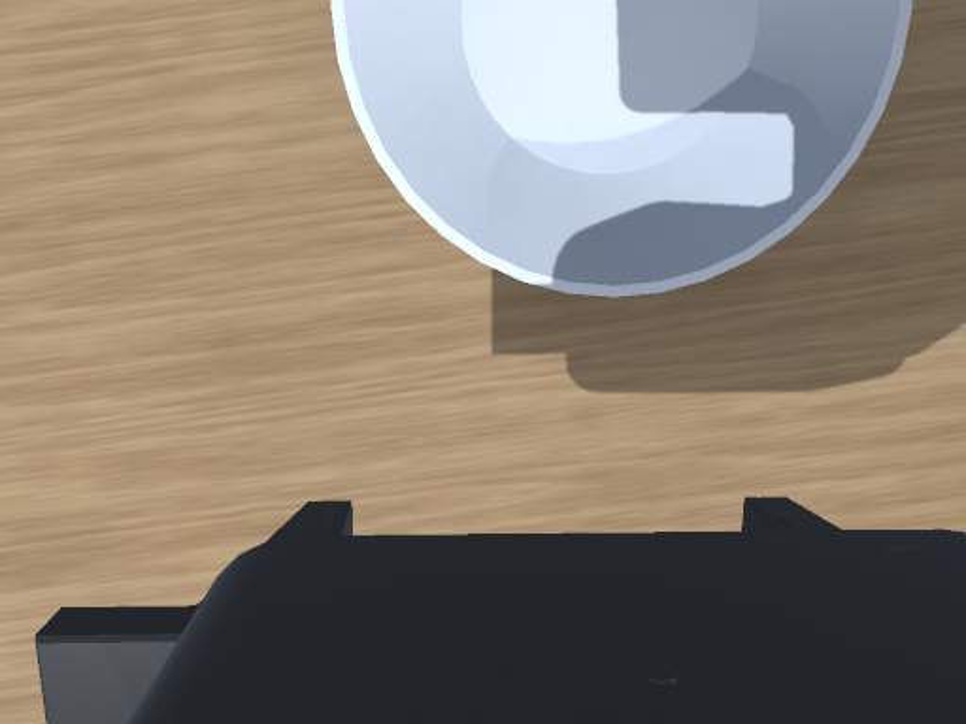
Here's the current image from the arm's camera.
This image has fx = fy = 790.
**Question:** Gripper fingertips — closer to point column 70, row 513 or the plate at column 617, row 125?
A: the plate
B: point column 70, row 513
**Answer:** A

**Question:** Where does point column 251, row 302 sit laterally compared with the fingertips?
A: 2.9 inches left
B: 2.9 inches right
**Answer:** A

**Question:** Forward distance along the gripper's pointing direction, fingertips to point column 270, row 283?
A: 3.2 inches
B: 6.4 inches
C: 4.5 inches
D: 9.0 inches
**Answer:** C

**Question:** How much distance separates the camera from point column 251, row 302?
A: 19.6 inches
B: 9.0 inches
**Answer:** B

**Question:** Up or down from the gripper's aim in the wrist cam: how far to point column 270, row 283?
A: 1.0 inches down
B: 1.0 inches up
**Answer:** B

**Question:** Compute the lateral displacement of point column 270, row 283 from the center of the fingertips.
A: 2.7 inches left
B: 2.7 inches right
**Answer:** A

